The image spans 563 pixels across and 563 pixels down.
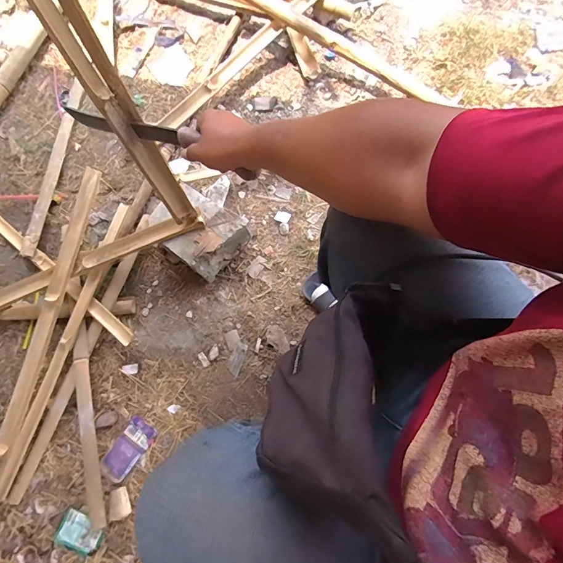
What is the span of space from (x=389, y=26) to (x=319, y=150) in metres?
0.941

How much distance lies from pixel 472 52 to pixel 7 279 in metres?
1.333

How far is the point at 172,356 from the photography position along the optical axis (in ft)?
2.777

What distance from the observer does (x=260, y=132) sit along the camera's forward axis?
405 millimetres

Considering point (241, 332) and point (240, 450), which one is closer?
point (240, 450)

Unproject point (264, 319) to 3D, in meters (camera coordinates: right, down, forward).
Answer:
(-0.039, 0.087, 0.847)

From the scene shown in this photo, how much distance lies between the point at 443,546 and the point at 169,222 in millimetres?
730

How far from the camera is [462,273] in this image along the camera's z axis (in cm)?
38.9

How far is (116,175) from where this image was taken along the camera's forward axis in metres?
0.959

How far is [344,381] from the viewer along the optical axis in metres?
0.326

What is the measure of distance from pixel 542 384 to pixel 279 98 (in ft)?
3.162

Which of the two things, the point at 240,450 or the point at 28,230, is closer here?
the point at 240,450

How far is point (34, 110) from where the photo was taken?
1.030 m

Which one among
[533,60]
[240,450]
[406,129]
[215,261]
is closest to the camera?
[406,129]

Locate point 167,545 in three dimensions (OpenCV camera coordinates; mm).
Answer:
(-115, 268, 373)

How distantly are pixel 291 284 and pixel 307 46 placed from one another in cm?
67.1

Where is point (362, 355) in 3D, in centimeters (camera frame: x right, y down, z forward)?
(7.6, 6.9, 34.4)

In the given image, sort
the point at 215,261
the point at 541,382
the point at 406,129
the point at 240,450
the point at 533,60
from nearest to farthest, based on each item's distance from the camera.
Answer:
1. the point at 541,382
2. the point at 406,129
3. the point at 240,450
4. the point at 215,261
5. the point at 533,60

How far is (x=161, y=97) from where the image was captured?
102.3cm

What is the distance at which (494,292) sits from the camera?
15.69 inches

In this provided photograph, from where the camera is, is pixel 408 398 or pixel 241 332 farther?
pixel 241 332

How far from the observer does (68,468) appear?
31.28 inches

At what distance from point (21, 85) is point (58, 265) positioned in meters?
0.645
